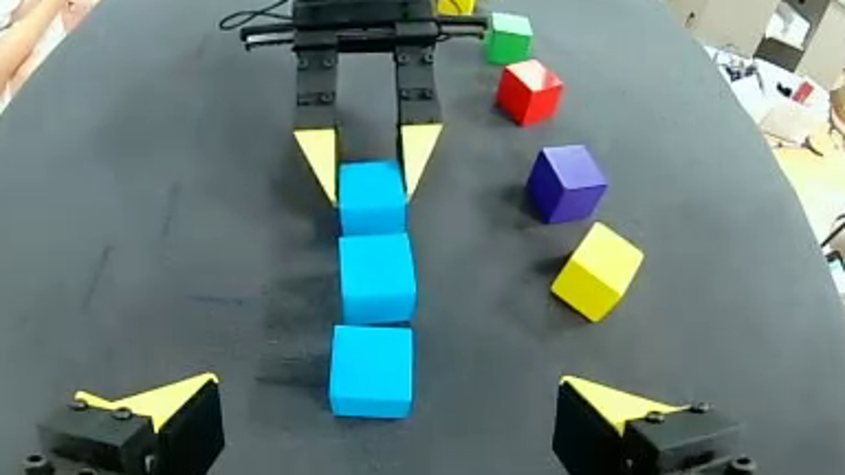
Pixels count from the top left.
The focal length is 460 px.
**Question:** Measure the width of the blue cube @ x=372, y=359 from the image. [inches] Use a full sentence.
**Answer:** The blue cube @ x=372, y=359 has a width of 1.2 inches.

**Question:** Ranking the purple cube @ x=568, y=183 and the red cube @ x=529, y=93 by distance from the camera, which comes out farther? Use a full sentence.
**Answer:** As for the purple cube @ x=568, y=183 and the red cube @ x=529, y=93, the farther away is the red cube.

